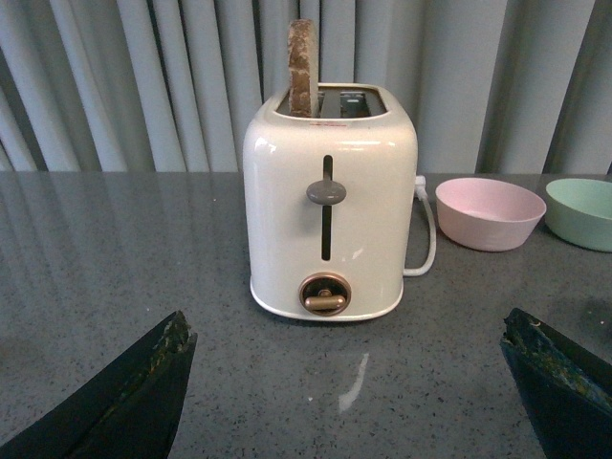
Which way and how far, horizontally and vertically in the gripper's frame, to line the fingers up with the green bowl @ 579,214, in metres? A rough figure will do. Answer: Move the gripper 0.28 metres right and 0.11 metres down.
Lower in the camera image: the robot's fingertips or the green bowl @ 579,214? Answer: The robot's fingertips are lower in the camera image.
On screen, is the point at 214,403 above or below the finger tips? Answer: In the image, the point at 214,403 is below the finger tips.
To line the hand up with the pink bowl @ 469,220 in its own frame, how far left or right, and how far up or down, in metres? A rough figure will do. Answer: To line the gripper up with the pink bowl @ 469,220 in its own frame, it should move 0.16 metres right and 0.12 metres down.
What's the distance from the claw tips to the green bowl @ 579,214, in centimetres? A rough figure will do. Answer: My estimate: 42 centimetres.
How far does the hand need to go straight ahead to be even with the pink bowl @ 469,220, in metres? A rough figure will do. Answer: About 0.27 metres.
